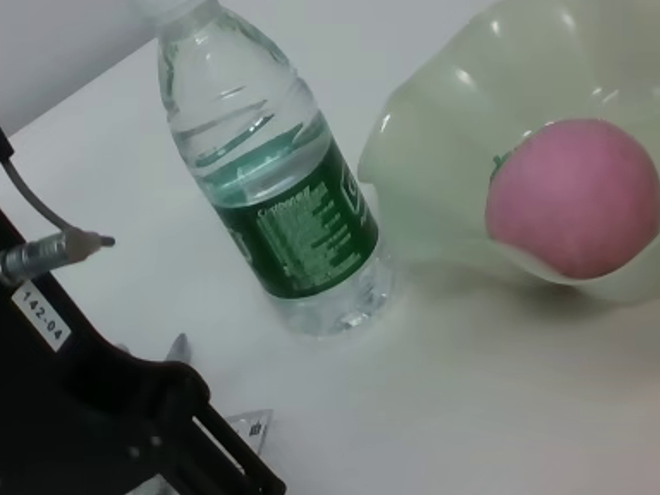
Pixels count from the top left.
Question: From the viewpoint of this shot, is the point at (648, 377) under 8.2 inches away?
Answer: No.

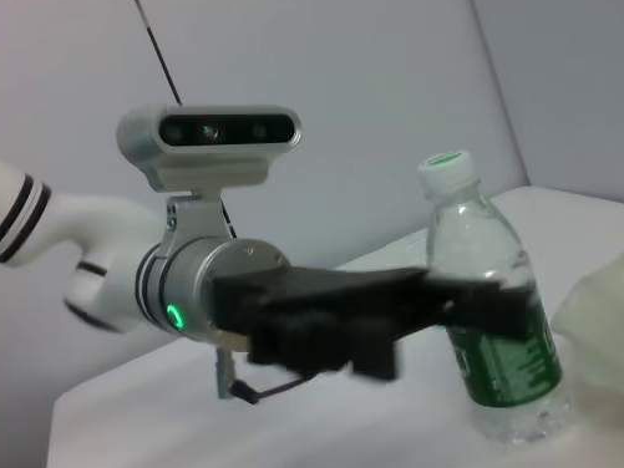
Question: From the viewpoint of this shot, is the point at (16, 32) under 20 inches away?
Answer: No.

